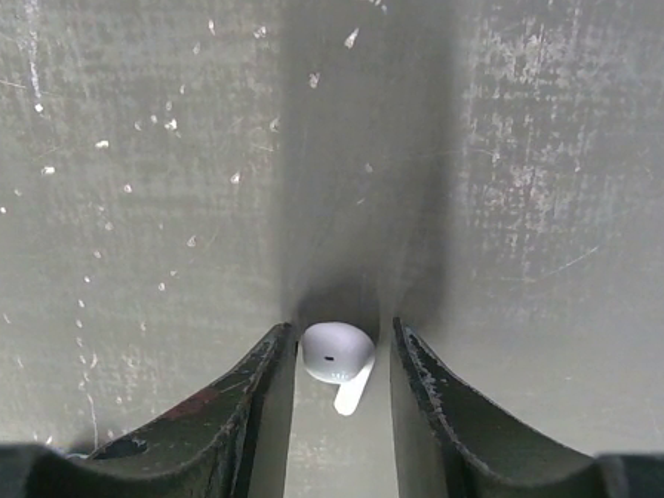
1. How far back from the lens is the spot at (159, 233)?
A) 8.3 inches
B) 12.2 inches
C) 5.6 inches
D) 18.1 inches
C
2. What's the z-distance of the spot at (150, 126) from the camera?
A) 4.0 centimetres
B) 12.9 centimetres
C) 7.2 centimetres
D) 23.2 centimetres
B
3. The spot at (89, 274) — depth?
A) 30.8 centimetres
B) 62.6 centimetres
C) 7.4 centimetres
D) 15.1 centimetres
D
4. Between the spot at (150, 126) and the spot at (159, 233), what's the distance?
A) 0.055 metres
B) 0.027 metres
B
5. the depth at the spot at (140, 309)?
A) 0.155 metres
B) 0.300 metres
A
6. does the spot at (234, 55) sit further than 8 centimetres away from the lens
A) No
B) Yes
B
